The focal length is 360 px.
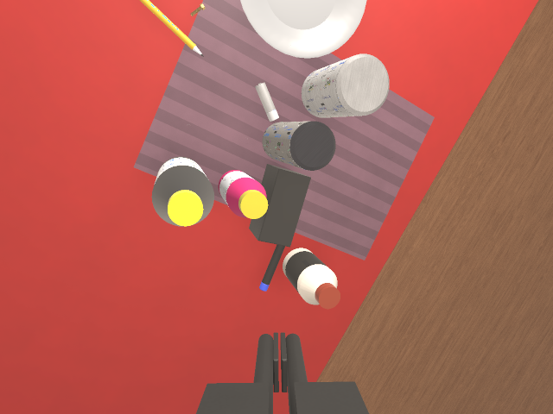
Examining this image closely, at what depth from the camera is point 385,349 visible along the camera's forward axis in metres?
1.585

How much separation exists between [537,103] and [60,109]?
69.97 inches

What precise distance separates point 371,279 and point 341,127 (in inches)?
10.19

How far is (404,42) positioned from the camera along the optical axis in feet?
1.748

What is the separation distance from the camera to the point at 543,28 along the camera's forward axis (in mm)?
1452

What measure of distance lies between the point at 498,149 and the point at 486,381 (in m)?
1.160

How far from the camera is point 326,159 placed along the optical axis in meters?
0.392

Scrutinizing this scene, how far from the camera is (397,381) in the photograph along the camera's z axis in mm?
1643

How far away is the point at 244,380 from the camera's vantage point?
58.1cm

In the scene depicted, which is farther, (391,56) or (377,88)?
(391,56)

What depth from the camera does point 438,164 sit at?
0.594m

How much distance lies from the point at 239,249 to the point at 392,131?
296 millimetres

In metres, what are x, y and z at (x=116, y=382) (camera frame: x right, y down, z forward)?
(-0.233, 0.256, 0.524)

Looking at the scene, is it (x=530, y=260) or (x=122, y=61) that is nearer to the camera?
(x=122, y=61)

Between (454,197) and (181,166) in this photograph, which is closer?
(181,166)

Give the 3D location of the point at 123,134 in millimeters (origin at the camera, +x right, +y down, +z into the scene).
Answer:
(-193, -92, 457)

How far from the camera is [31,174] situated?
1.439ft
